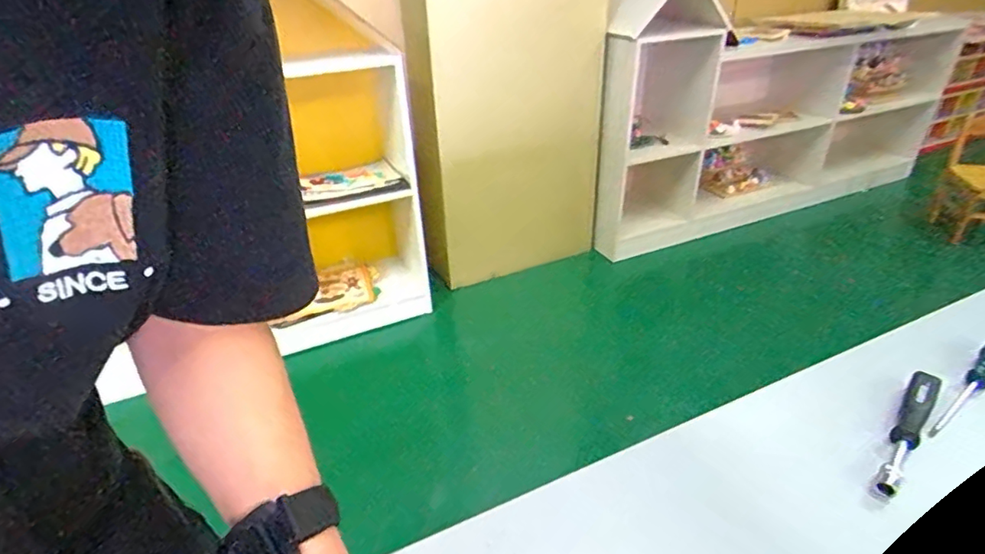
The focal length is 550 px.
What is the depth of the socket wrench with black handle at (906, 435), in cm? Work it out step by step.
Edges: (929, 373), (883, 500)
Actual size ≈ 11.9 cm
Apparent size = √((929 − 883)² + (500 − 373)²) = 135 px
Depth = focal length × actual size ÷ apparent size = 550 × 11.9 ÷ 135 = 48.5 cm
